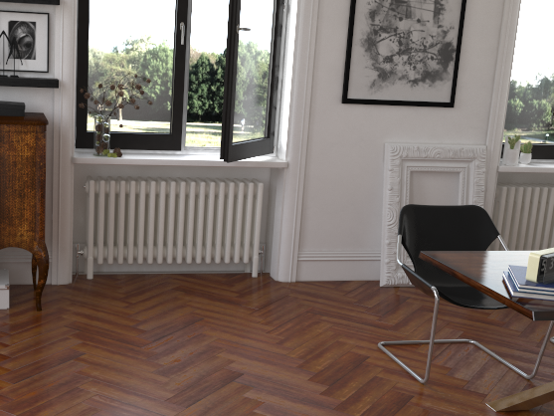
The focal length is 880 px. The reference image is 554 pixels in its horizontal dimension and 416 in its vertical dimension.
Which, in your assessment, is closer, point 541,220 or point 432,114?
point 432,114

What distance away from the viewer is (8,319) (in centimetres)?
527

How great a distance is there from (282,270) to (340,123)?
1.15 meters

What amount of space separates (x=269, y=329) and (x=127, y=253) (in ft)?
4.71

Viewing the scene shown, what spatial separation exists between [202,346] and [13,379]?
116 cm

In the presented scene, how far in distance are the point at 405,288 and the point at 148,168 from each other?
2.12 meters

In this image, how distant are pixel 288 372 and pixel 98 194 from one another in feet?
7.23

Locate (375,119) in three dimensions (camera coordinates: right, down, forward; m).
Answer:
(0.72, -0.64, 6.61)

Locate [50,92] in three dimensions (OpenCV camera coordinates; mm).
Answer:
(-1519, -778, 5850)

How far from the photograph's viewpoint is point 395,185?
21.8 feet

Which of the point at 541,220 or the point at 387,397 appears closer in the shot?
the point at 387,397

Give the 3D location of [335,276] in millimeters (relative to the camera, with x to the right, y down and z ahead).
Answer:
(443, 520, 6759)

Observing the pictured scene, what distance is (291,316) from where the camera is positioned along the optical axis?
5.79 m

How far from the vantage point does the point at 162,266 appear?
22.0 feet

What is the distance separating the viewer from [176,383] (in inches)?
178

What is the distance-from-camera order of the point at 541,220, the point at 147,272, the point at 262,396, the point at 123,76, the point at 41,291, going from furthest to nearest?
the point at 541,220 > the point at 147,272 > the point at 123,76 > the point at 41,291 > the point at 262,396

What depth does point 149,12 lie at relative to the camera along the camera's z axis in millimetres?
6228

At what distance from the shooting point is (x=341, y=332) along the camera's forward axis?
5.55 meters

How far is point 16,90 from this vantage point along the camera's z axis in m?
5.78

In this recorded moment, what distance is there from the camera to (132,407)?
4.18 meters

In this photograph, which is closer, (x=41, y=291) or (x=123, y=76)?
(x=41, y=291)

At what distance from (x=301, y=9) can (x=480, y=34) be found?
141 centimetres

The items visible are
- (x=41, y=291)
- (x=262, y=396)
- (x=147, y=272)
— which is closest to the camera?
(x=262, y=396)
